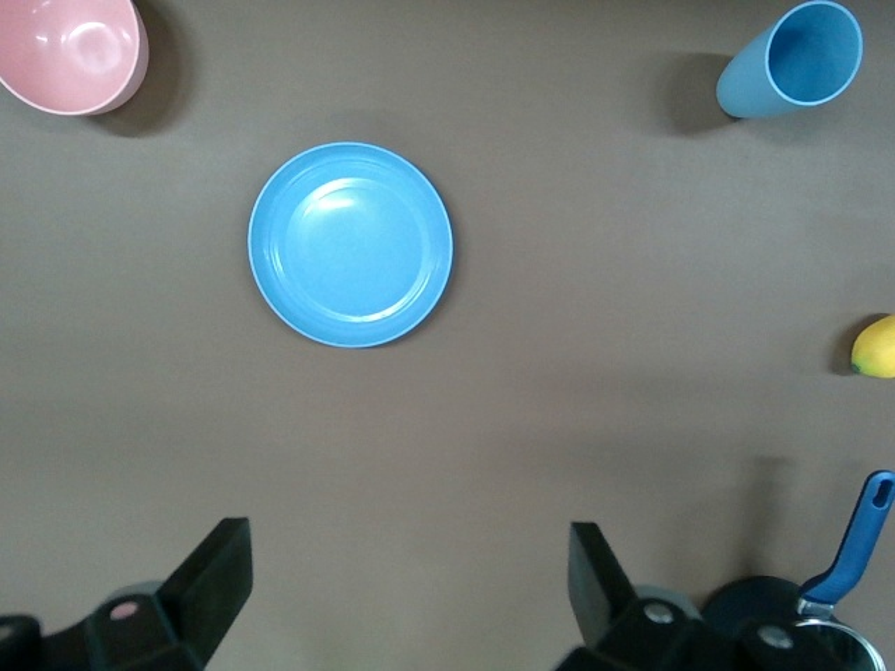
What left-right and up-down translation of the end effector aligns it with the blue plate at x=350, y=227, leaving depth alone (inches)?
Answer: left 3.4 inches, then up 4.9 inches
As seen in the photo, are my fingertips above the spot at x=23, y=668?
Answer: yes
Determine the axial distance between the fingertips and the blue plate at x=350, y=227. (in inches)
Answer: 15.5 inches
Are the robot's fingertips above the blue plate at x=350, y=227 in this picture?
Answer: no
